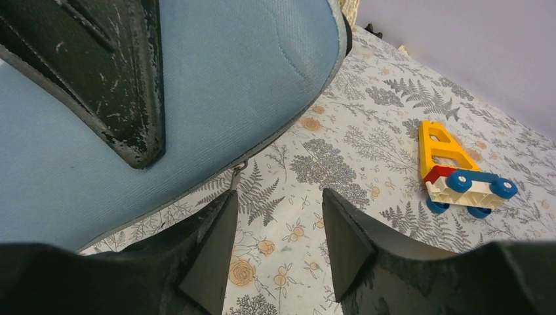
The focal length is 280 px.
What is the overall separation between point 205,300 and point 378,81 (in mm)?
556

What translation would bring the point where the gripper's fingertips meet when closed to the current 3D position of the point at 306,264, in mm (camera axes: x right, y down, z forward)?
(30, 99, 170)

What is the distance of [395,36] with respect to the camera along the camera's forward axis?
655 mm

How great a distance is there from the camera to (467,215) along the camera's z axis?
0.398m

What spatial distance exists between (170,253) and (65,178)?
62 mm

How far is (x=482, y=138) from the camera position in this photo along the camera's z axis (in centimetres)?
50.5

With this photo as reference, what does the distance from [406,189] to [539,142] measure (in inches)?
13.35

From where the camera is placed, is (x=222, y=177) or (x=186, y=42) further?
(x=222, y=177)

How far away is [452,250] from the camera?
361mm

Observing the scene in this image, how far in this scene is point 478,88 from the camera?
1.949 feet

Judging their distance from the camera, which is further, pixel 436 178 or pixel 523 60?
pixel 523 60

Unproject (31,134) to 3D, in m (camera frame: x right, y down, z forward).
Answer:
(-0.086, -0.009, 0.097)

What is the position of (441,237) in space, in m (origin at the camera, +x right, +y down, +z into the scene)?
(0.211, 0.100, 0.369)

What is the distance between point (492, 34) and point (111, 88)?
671mm

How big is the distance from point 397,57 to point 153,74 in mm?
650

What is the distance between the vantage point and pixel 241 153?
0.313 ft

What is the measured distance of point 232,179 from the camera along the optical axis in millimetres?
360

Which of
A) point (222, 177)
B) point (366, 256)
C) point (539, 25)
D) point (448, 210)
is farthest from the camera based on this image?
point (539, 25)

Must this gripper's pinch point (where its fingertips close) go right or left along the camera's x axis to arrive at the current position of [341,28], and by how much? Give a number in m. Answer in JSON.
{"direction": "right", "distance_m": 0.018}

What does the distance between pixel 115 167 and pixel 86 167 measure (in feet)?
0.036

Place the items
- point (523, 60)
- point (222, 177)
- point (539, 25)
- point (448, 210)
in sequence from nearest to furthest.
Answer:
point (222, 177)
point (448, 210)
point (539, 25)
point (523, 60)

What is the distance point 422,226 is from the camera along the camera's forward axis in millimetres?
374

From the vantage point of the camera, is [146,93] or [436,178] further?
[436,178]

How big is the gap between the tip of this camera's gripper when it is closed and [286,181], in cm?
23.2

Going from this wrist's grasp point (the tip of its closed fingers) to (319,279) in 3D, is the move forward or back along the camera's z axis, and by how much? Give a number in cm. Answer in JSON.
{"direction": "forward", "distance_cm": 16.2}

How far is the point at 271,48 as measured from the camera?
79mm

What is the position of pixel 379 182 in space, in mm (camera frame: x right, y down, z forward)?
(141, 31, 406)
